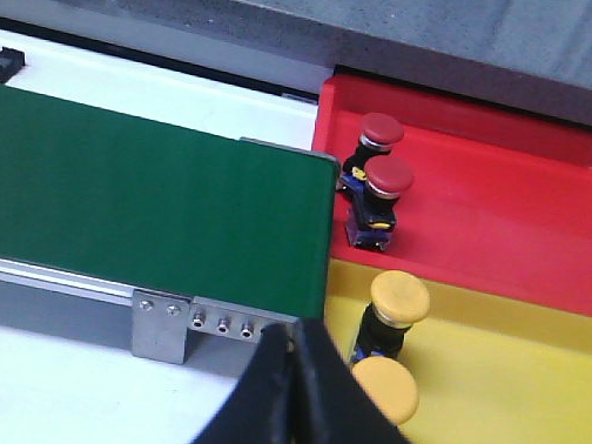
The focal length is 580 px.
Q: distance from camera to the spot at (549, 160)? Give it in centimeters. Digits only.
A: 61.6
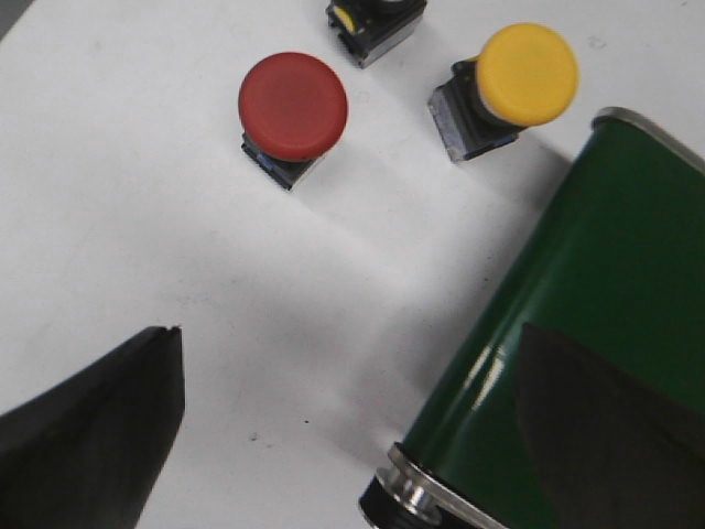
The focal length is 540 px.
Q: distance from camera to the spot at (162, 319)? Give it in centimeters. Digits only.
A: 25.1
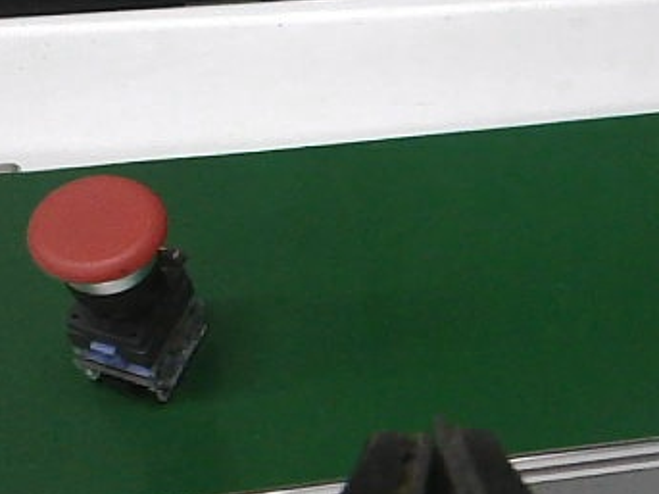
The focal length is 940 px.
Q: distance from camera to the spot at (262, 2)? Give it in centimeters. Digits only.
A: 55.5
